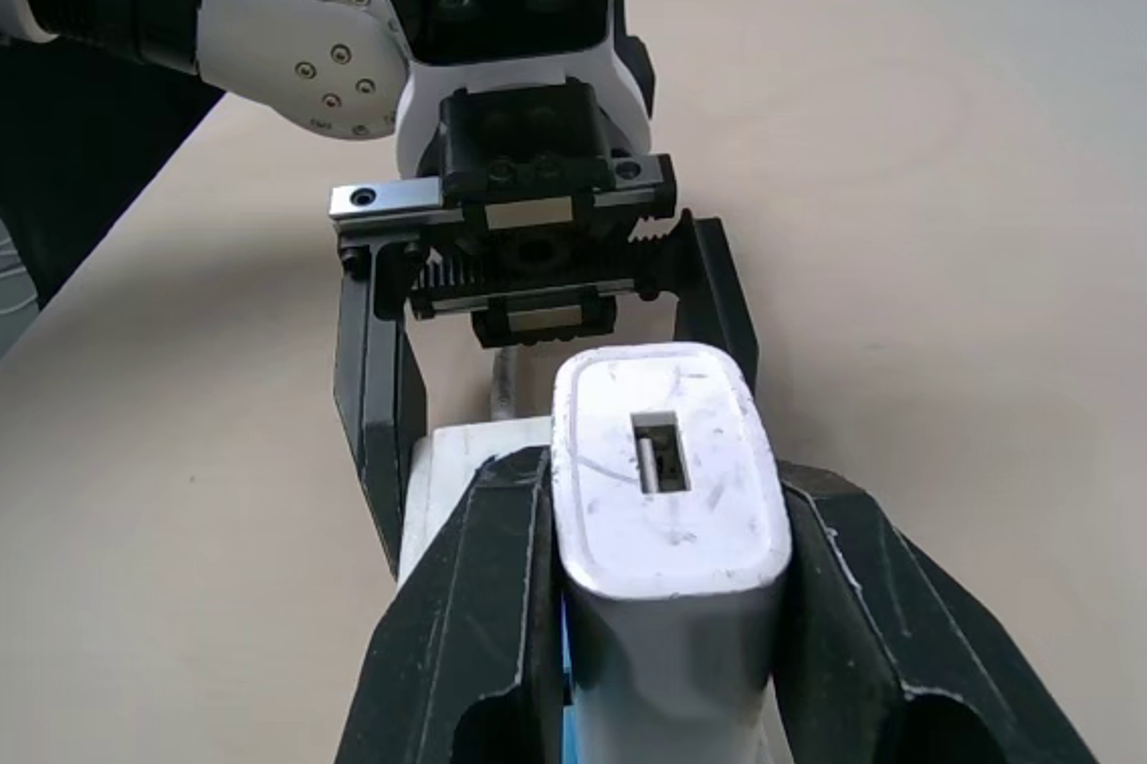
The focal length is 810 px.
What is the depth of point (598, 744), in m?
0.09
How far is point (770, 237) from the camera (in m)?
0.28
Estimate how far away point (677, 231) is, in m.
0.19
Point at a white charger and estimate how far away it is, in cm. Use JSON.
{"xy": [665, 478], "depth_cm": 8.4}
